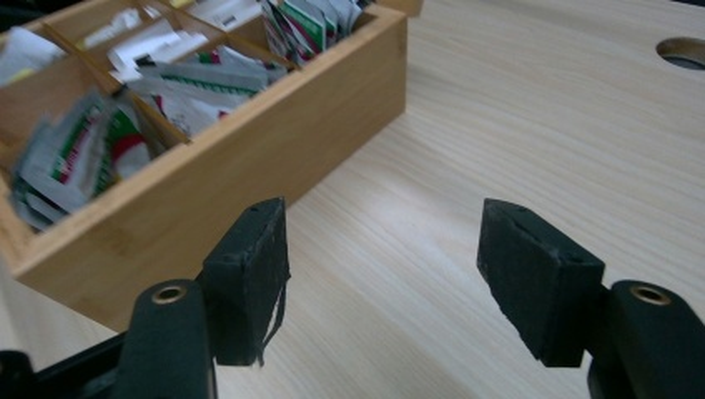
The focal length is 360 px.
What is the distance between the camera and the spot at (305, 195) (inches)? 9.2 in
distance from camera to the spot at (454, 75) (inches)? 11.8 in
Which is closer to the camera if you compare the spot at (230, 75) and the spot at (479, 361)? the spot at (479, 361)
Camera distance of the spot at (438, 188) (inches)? 9.0 in
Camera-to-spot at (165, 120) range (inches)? 6.8 in
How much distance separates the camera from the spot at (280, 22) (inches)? 8.1 in
